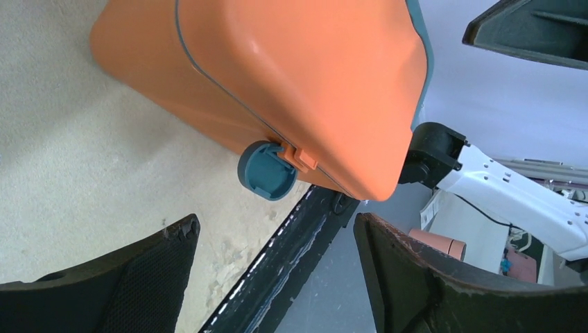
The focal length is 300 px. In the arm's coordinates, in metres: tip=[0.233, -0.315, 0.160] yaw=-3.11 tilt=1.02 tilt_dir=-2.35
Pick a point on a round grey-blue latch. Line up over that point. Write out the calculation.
Round grey-blue latch: pixel (266, 173)
Where the gripper would land: (146, 175)
Offset right in the image: about 0.033 m
Offset up in the image: about 0.012 m
Image right, in the arm's axes = (cos(yaw), sin(yaw)) = (cos(-3.11), sin(-3.11)) = (-1.000, -0.032)
Image up, in the arm's axes = (-sin(yaw), cos(yaw)) = (0.032, -1.000)
Move = offset right * image right + offset up * image up = 0.033 * (-1.000, -0.032) + 0.012 * (0.032, -1.000) = (-0.033, -0.013) m
New position = tip + move = (0.233, -0.315) + (-0.033, -0.013) = (0.200, -0.328) m
Distance to move = sqrt((-0.033)^2 + (-0.013)^2) = 0.035 m
Lined up before moving (within 0.02 m)? 0.035 >= 0.02, so no
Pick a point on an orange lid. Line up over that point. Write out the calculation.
Orange lid: pixel (319, 62)
Where the gripper would land: (146, 175)
Offset right in the image: about 0.021 m
Offset up in the image: about 0.077 m
Image right, in the arm's axes = (cos(yaw), sin(yaw)) = (cos(-3.11), sin(-3.11)) = (-1.000, -0.032)
Image up, in the arm's axes = (-sin(yaw), cos(yaw)) = (0.032, -1.000)
Move = offset right * image right + offset up * image up = 0.021 * (-1.000, -0.032) + 0.077 * (0.032, -1.000) = (-0.019, -0.078) m
New position = tip + move = (0.233, -0.315) + (-0.019, -0.078) = (0.214, -0.393) m
Distance to move = sqrt((-0.019)^2 + (-0.078)^2) = 0.080 m
Lined up before moving (within 0.02 m)? 0.080 >= 0.02, so no
